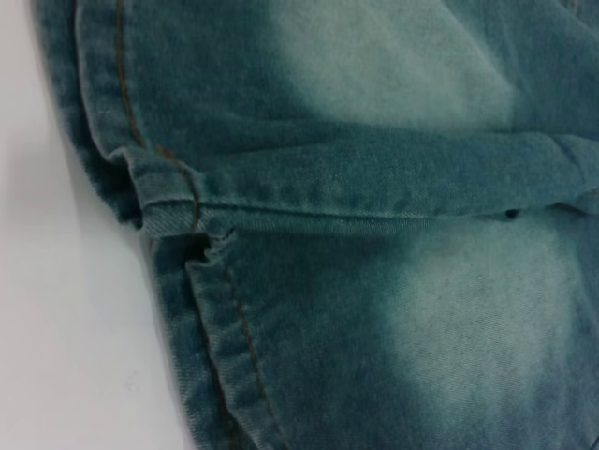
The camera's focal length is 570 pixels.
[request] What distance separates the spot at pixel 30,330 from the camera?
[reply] 156 mm
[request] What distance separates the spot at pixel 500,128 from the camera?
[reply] 322 mm
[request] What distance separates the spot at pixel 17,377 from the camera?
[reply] 152 mm
